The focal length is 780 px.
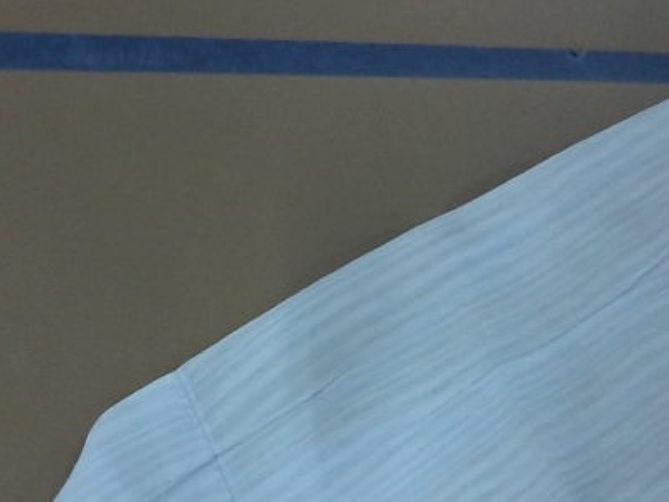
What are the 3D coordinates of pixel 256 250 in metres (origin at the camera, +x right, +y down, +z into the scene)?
(-0.022, 0.000, 0.221)

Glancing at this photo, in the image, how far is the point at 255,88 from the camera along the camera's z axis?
8.79 inches

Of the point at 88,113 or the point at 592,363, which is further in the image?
the point at 592,363

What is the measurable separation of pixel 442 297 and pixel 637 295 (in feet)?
0.212

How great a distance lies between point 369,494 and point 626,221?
4.53 inches

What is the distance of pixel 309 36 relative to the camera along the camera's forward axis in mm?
228

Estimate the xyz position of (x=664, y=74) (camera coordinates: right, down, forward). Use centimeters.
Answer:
(10.6, -5.6, 25.6)

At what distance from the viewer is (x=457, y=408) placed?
22.7 centimetres

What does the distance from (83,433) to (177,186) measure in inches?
2.81

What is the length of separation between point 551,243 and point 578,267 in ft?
0.038

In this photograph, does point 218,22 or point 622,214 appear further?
point 622,214

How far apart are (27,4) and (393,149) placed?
10.6cm

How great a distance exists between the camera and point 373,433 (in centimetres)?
22.1

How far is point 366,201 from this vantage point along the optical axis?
229 mm

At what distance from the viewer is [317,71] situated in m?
0.228

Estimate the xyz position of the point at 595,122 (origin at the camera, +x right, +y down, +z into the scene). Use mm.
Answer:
(82, -40, 249)

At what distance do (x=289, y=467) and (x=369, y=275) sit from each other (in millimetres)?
59

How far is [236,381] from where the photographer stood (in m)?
0.214

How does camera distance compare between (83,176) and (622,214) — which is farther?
(622,214)

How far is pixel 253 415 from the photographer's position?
21.4 cm

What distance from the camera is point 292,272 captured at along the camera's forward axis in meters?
0.223
